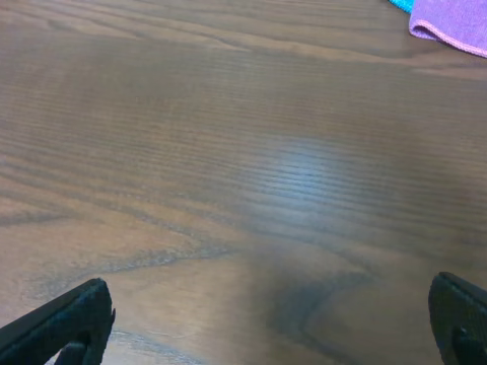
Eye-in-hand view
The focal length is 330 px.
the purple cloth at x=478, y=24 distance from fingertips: 30.4 cm
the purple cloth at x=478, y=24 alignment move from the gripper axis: 17.9 cm right, 7.7 cm up
